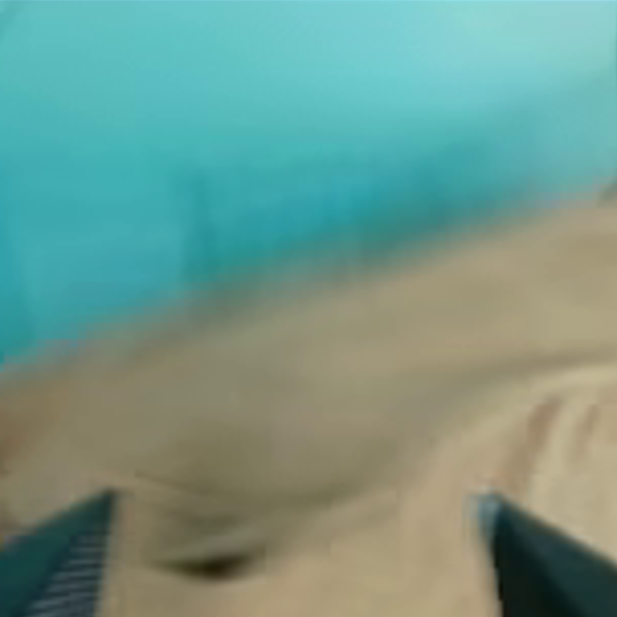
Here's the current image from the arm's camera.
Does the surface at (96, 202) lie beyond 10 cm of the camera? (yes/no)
Yes.

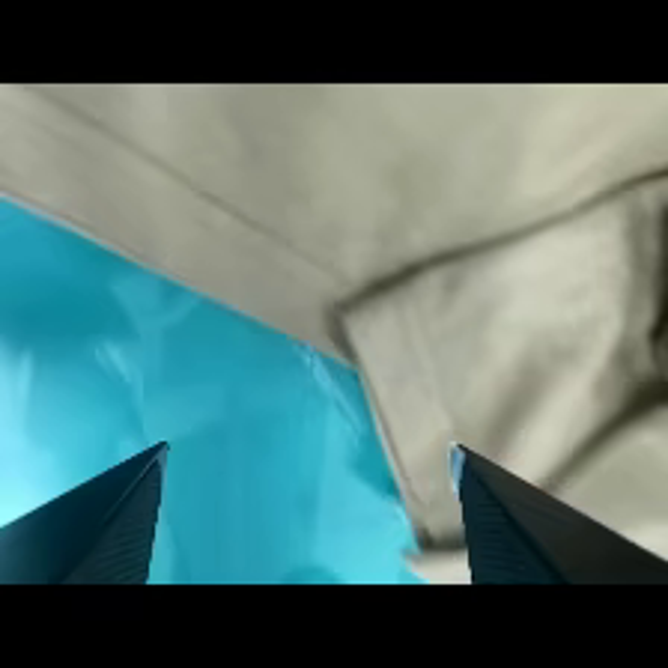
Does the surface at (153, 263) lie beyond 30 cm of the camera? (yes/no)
No.

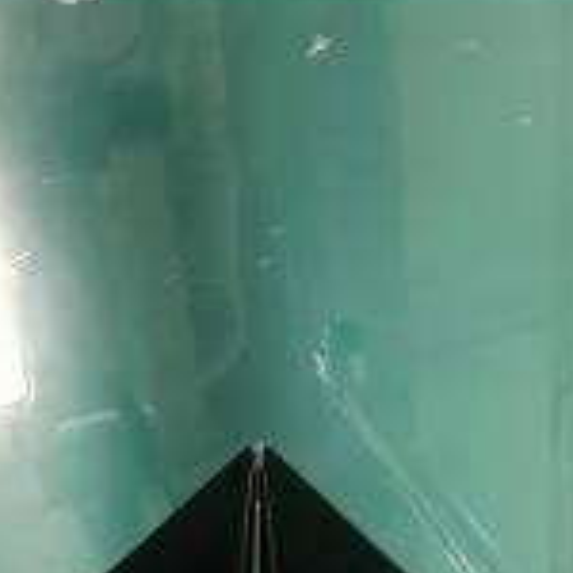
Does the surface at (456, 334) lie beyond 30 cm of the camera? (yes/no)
Yes.

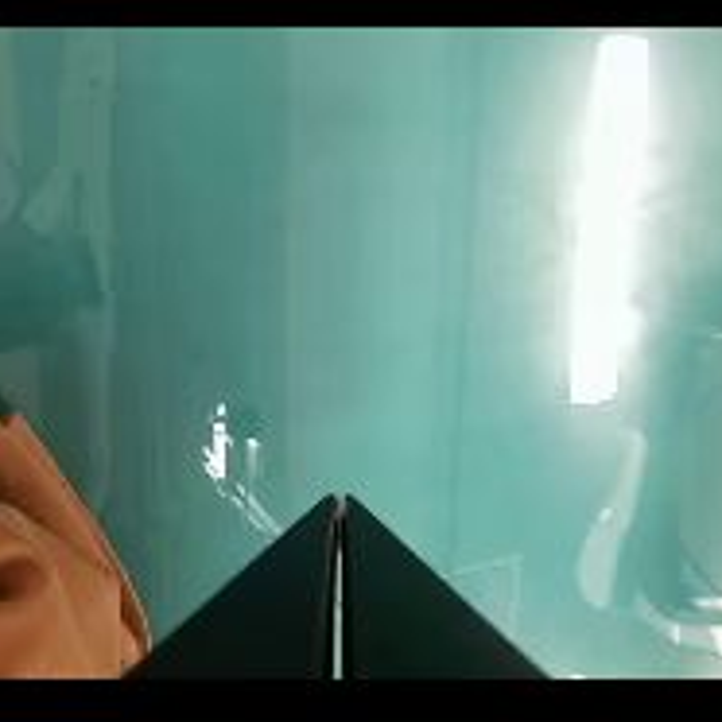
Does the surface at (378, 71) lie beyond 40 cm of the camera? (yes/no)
No.

